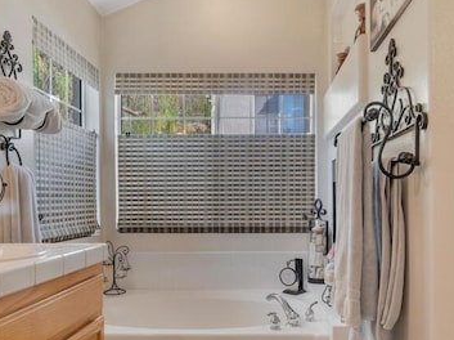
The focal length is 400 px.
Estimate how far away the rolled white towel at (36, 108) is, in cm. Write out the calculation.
Edges: (34, 87), (21, 128)
Actual size ≈ 21.4 cm
Apparent size = √((34 - 21)² + (128 - 87)²) = 43 px
Distance = focal length · actual size / apparent size = 400 · 21.4 / 43 = 199.1 cm
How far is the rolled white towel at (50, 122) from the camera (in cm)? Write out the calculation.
Edges: (55, 108), (39, 133)
Actual size ≈ 15.9 cm
Apparent size = √((55 - 39)² + (133 - 108)²) = 30 px
Distance = focal length · actual size / apparent size = 400 · 15.9 / 30 = 212.0 cm
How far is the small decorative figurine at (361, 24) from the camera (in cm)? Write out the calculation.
Edges: (360, 2), (359, 36)
Actual size ≈ 16.4 cm
Apparent size = √((360 - 359)² + (36 - 2)²) = 34 px
Distance = focal length · actual size / apparent size = 400 · 16.4 / 34 = 192.9 cm
